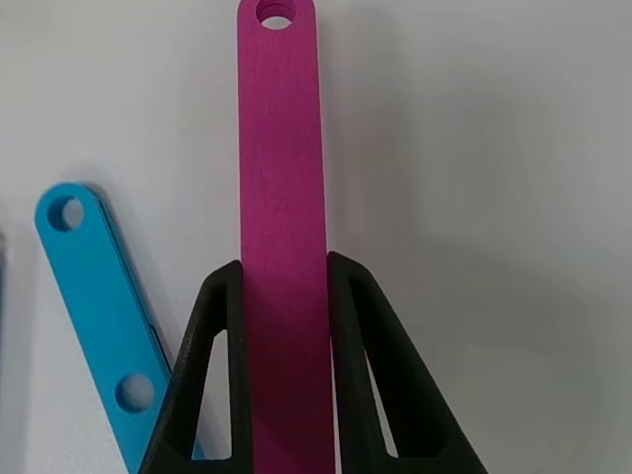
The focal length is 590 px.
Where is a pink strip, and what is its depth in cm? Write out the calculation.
Pixel: (282, 270)
Edge pixels: (242, 272), (327, 269)
Apparent size = √((327 - 242)² + (272 - 269)²) = 85 px
Physical size ≈ 1.8 cm
Distance = focal length × physical size / apparent size = 590 × 1.8 / 85 = 12.5 cm
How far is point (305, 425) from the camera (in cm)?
11.9
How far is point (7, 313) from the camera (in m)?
0.162
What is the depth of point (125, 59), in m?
0.165
